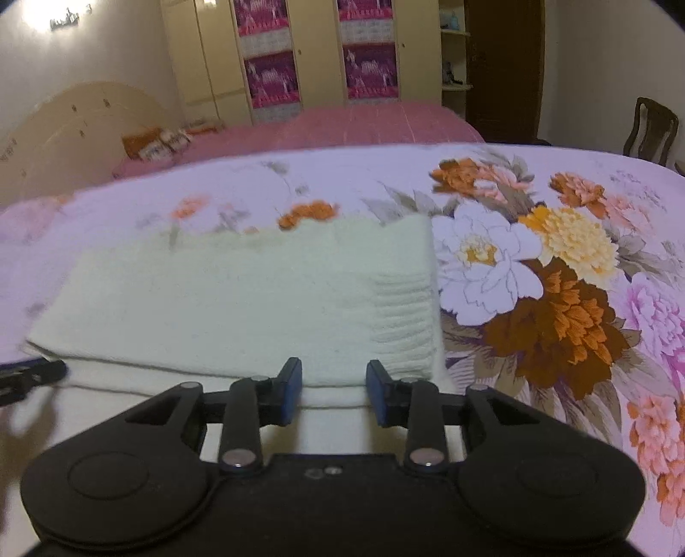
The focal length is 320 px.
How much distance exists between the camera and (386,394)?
0.329 feet

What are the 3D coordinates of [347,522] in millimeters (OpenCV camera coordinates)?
(2, 37, 41)

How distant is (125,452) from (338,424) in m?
0.123

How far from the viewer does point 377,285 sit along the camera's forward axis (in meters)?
0.213

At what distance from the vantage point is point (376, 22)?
5.538ft

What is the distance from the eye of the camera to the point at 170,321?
0.218 meters

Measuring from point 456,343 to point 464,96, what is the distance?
118.75 inches

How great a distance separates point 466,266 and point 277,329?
0.509 ft

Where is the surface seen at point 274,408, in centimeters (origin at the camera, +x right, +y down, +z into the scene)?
(-2.0, 3.6, 9.4)

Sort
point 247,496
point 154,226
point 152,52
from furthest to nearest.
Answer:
point 152,52 → point 154,226 → point 247,496

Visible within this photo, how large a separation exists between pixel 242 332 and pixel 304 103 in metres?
2.507

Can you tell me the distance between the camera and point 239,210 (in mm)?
348

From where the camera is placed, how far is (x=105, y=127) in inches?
50.59

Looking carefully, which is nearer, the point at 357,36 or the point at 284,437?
the point at 284,437

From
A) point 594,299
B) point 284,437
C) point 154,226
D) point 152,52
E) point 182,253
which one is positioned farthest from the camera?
point 152,52

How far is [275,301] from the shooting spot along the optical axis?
0.721ft

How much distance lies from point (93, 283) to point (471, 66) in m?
3.133

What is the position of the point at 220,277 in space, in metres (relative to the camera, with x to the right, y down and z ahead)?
(-0.097, -0.012, 0.254)

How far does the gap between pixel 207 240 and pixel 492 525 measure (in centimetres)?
32.9

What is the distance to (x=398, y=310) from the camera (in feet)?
0.633

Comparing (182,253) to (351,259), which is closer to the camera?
(351,259)

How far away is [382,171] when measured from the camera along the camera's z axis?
380 millimetres

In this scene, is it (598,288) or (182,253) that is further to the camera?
(182,253)
